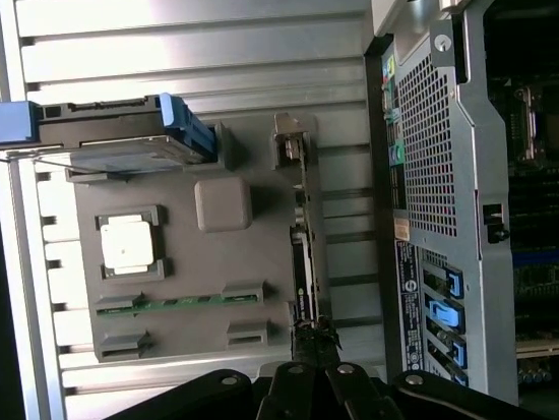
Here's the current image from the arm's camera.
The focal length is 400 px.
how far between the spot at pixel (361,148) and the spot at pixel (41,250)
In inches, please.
Around 12.0 in, point to point.
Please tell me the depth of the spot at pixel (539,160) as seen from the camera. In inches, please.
13.3 in from the camera.
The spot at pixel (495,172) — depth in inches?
Roughly 7.7 in from the viewpoint.
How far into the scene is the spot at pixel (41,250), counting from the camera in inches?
Roughly 14.5 in.
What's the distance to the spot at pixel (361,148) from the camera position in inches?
About 14.3 in from the camera.
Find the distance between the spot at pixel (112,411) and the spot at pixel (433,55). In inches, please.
Best guess: 15.6 in.
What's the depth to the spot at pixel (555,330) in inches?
About 13.7 in from the camera.
